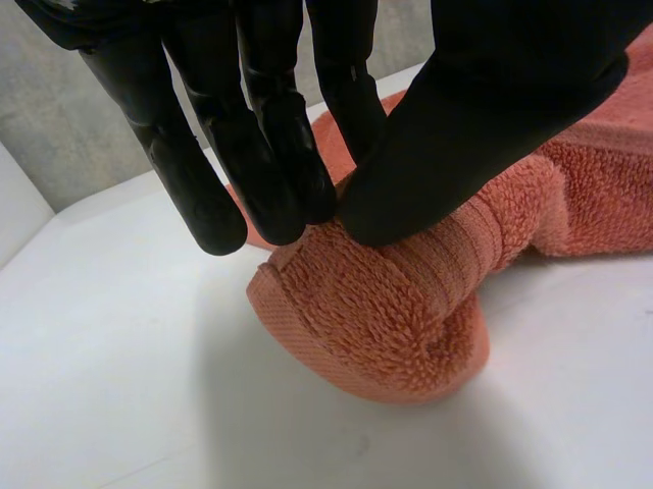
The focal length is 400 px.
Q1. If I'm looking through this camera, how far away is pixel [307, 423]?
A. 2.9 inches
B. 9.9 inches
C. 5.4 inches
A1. C

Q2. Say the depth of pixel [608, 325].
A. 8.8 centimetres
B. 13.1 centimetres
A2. B

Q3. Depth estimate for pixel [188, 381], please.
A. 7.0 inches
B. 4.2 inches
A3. A

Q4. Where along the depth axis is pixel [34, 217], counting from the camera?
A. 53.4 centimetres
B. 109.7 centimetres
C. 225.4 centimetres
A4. A

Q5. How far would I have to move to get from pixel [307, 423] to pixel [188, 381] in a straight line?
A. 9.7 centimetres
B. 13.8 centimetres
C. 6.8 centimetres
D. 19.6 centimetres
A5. C

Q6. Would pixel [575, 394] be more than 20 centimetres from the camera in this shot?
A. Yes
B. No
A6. B

